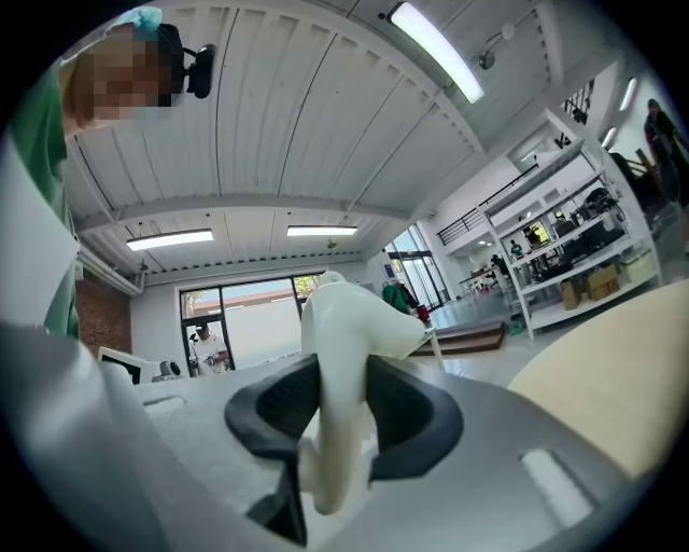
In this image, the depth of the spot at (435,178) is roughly 2.38 metres.
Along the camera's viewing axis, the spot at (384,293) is 4.62 metres out.
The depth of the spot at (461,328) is 2.94 metres.
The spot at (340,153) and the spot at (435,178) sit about 1.83 metres from each other.
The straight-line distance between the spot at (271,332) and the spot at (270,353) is 0.45 metres.
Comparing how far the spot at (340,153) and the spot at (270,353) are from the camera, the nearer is the spot at (340,153).
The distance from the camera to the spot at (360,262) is 4.81 metres.
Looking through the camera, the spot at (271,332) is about 3.30 metres away.
